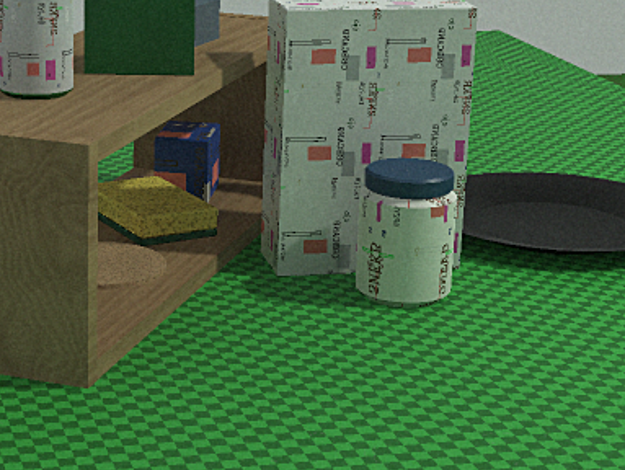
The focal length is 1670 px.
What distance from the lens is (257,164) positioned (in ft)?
4.99

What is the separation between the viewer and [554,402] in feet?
3.61

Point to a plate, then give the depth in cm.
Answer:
(570, 212), 150.6 cm

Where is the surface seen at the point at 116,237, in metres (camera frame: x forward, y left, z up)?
(1.349, 0.159, -0.002)

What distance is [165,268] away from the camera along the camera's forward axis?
127.3 cm

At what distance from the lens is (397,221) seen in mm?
1237

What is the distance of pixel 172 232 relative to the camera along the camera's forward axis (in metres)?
1.34

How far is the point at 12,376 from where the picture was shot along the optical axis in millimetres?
1100

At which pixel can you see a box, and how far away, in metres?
[356,113], 1.292 metres

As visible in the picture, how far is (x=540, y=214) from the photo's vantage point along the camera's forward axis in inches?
58.96

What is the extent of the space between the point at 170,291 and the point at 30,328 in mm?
167

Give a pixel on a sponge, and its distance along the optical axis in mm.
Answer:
[154, 211], 1339 mm

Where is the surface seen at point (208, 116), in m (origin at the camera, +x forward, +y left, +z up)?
(1.521, 0.095, 0.108)

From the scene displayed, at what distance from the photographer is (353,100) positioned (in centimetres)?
128.8
